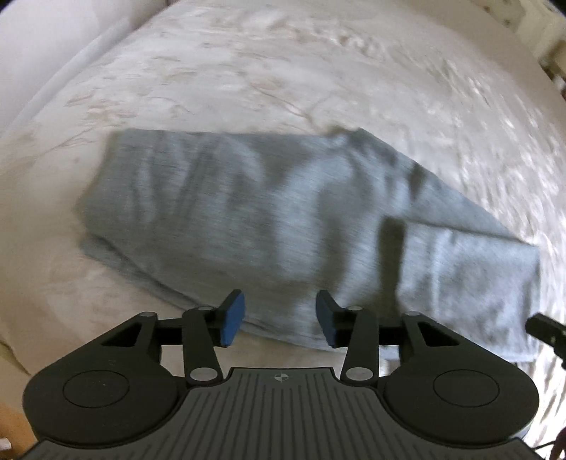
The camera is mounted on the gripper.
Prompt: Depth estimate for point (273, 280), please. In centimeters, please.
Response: 23.6 centimeters

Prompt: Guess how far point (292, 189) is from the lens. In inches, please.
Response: 10.5 inches

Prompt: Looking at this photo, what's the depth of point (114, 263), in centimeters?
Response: 22.6 centimeters

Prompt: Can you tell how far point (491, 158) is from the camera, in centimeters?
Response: 35.0 centimeters

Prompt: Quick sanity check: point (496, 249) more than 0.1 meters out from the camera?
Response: yep

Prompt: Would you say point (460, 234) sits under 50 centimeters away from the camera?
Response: yep

